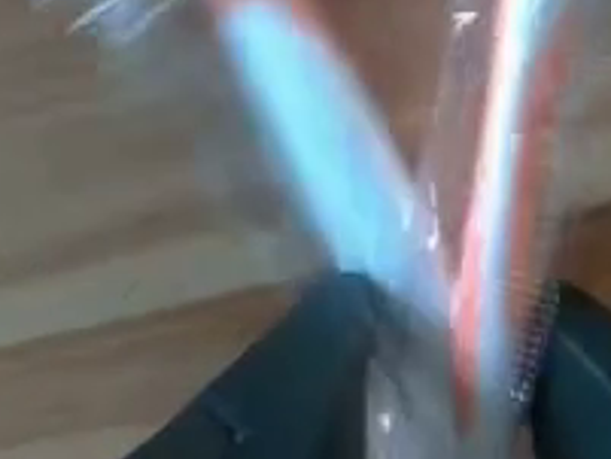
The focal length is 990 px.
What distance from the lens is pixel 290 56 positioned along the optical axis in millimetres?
106

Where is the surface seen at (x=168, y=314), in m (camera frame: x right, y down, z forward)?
(-0.015, 0.009, 0.114)

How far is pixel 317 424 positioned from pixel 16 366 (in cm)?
5.6

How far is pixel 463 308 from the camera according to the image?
10.1cm

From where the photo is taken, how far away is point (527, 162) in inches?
3.93

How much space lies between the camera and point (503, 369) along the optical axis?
10.0cm

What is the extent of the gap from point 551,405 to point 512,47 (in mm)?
35

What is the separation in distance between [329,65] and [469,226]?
2.3 cm

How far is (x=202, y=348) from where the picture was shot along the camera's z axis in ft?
0.375

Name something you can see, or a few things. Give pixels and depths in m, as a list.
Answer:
- orange-and-white toothbrush [509,56]: 0.098 m

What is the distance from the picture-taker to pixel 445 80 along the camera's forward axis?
101 millimetres

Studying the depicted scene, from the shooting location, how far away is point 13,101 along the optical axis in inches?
4.24

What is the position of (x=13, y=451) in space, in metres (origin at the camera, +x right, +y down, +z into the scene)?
(-0.034, 0.026, 0.118)

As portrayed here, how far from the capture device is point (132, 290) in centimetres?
11.3
